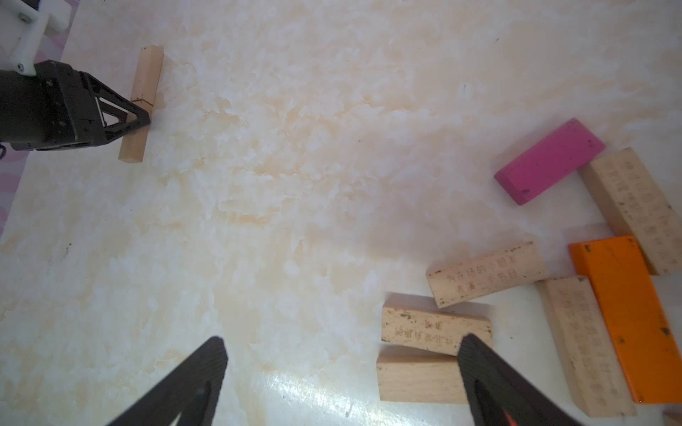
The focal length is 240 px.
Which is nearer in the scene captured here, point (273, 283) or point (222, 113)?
point (273, 283)

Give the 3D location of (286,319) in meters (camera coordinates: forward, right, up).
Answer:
(0.222, -0.048, -0.092)

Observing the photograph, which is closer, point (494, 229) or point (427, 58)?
point (494, 229)

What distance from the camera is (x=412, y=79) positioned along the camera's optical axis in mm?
227

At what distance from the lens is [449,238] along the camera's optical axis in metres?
0.195

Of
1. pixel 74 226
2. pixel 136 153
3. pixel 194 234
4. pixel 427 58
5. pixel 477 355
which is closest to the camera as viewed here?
pixel 477 355

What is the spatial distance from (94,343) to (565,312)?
1.525 ft

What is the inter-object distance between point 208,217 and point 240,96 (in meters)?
0.138

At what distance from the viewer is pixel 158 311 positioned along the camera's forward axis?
10.45 inches

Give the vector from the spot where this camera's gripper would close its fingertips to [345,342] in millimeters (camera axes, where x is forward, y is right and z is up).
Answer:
(109, 6, -52)

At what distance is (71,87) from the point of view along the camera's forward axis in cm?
21.2

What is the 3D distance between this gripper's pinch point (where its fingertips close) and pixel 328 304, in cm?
12.2

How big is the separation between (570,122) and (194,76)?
15.59 inches

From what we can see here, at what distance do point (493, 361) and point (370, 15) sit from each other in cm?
29.7

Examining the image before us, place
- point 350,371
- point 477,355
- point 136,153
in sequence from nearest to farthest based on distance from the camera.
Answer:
point 477,355
point 350,371
point 136,153

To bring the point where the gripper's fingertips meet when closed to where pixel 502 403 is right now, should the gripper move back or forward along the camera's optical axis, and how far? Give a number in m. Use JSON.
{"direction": "back", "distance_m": 0.024}

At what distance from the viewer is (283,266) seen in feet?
0.761

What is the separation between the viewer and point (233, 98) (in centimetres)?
28.7

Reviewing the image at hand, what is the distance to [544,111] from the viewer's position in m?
0.191

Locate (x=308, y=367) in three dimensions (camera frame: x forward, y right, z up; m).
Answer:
(0.210, -0.026, -0.126)

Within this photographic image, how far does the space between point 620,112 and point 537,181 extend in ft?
0.269

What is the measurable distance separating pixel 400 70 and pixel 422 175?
0.333 feet

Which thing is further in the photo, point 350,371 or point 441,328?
point 350,371

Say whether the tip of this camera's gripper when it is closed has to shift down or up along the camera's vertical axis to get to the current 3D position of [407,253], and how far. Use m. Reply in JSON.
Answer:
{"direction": "up", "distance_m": 0.019}

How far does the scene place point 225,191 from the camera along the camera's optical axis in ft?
0.875

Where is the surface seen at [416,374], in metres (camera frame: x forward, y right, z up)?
(0.173, 0.057, -0.109)

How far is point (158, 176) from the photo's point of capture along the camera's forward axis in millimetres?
300
